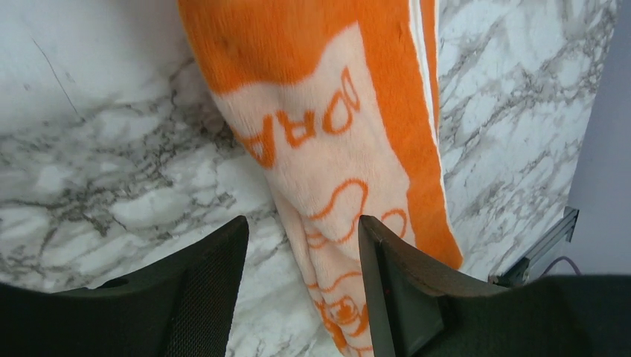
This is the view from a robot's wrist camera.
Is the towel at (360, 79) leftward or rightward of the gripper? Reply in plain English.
Should be right.
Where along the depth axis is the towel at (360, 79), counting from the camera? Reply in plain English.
Looks like 190 mm.
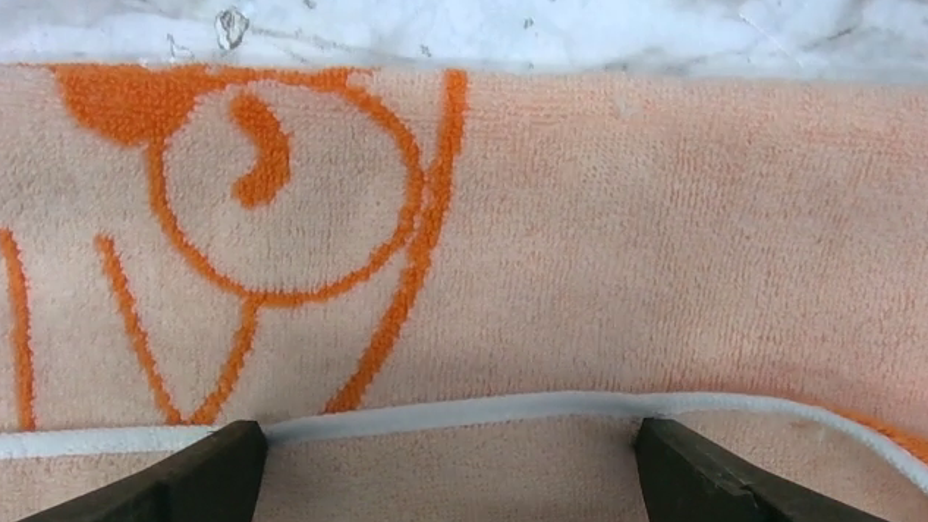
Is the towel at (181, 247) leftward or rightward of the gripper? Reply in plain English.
Should be left.
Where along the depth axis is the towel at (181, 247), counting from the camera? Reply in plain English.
Looks like 141 mm.
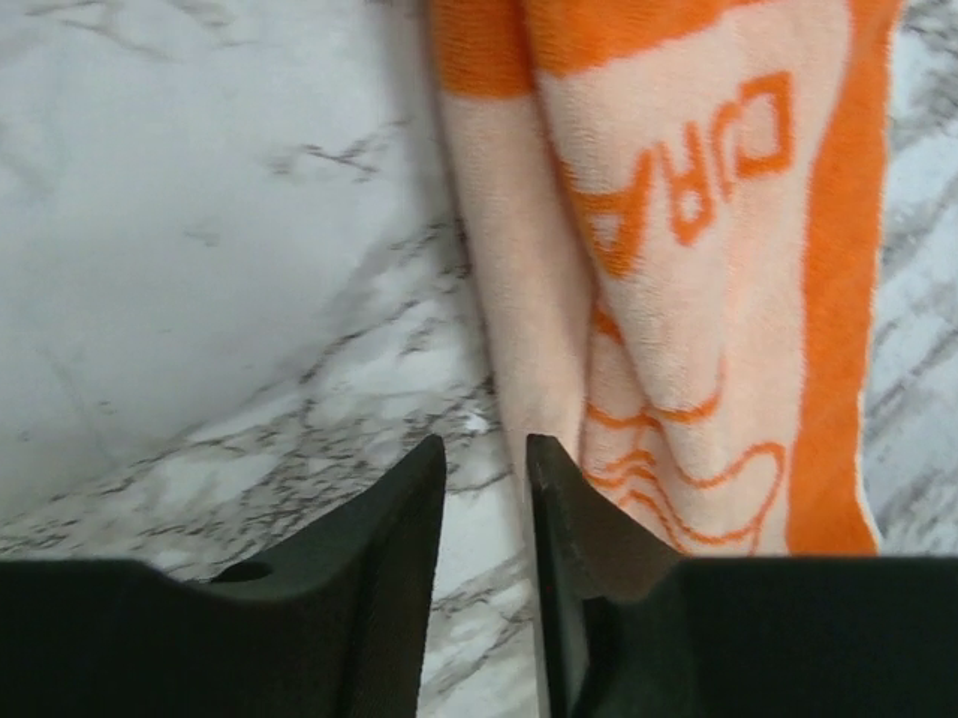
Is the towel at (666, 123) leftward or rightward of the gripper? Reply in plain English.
Should be right.
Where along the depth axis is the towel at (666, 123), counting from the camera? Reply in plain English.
Looks like 150 mm.
